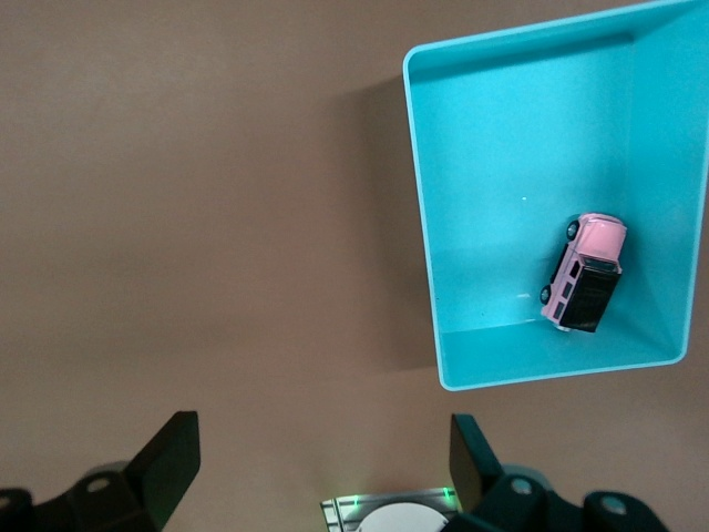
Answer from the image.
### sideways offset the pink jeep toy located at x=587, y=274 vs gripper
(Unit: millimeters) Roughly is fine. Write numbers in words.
Two hundred thirty-three millimetres to the right

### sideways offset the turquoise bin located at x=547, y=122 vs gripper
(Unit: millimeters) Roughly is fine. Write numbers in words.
One hundred ninety-nine millimetres to the right

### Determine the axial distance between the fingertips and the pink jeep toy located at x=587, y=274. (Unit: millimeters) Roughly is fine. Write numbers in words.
Two hundred forty-six millimetres

